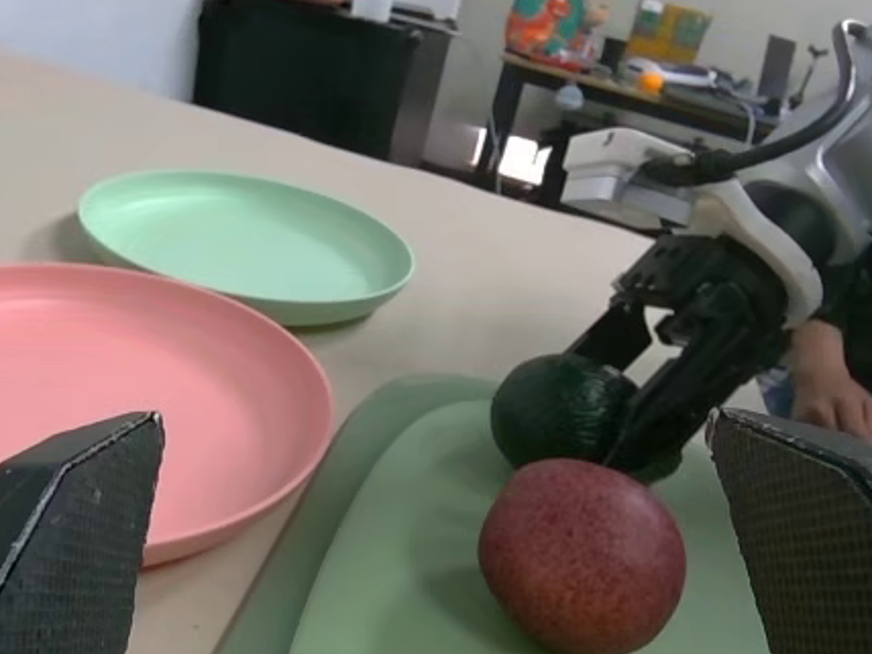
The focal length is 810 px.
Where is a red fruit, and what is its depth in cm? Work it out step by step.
Pixel: (579, 549)
Opposite edges: (498, 501), (671, 617)
Span in pixels = sqrt((671 - 498)**2 + (617 - 501)**2) = 208 px
Actual span ~ 6.0 cm
Depth = focal length * actual span / span in pixels = 810 * 6.0 / 208 = 23.4 cm
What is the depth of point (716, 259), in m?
0.30
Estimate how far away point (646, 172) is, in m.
0.32
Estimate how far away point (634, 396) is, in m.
0.31
